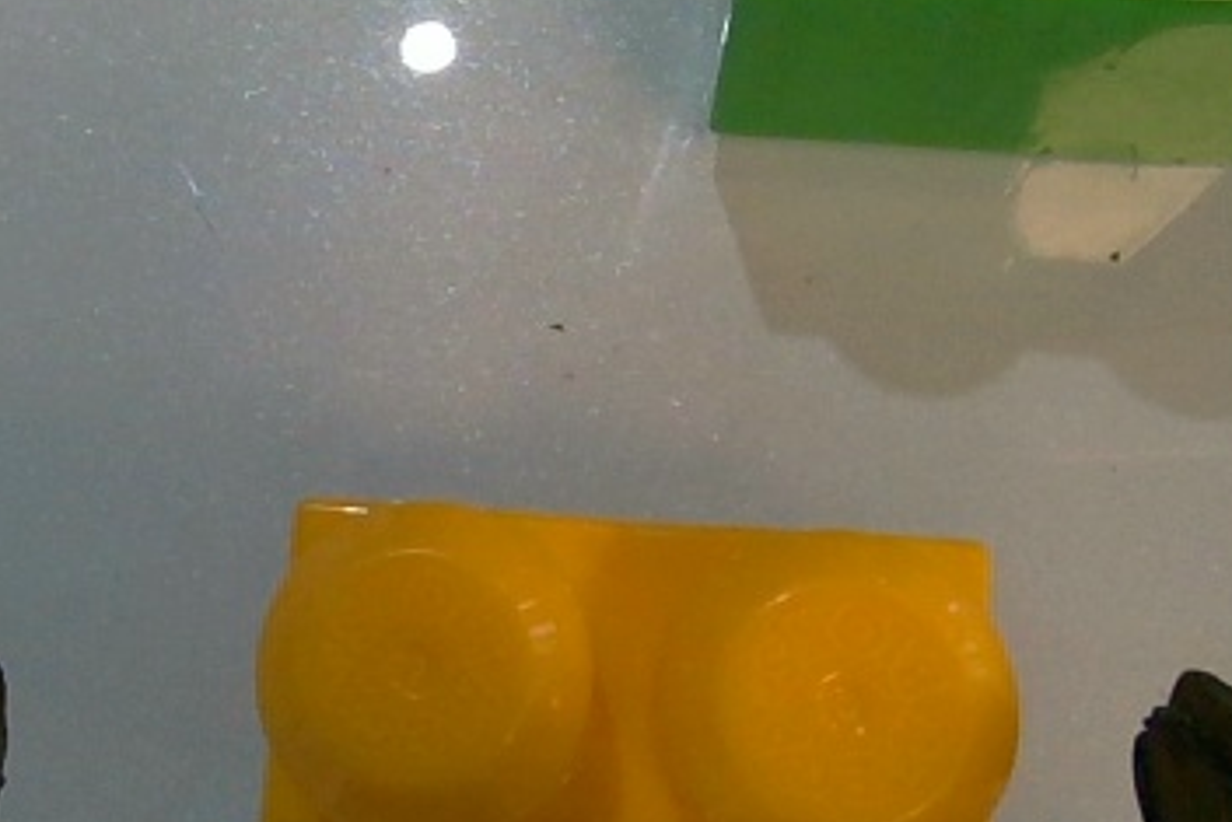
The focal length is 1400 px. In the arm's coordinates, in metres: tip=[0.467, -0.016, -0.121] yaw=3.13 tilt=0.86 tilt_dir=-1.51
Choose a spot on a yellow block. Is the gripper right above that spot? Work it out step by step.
Yellow block: at (642, 701)
Where the gripper would land: (562, 702)
Gap right in the image ≈ 0.007 m
Gap up in the image ≈ 0.002 m
Image right, in the arm's axes = (cos(yaw), sin(yaw)) = (cos(3.13), sin(3.13)) = (-1.000, 0.012)
Image up, in the arm's axes = (-sin(yaw), cos(yaw)) = (-0.012, -1.000)
Move = gap right × image right + gap up × image up = 0.007 × (-1.000, 0.012) + 0.002 × (-0.012, -1.000) = (-0.007, -0.002) m
Target = tip + move = (0.467, -0.016) + (-0.007, -0.002) = (0.460, -0.018) m
Length of the move = √((-0.007)² + (-0.002)²) = 0.007 m
Lined up (within 0.02 m)? 0.007 < 0.02, so yes
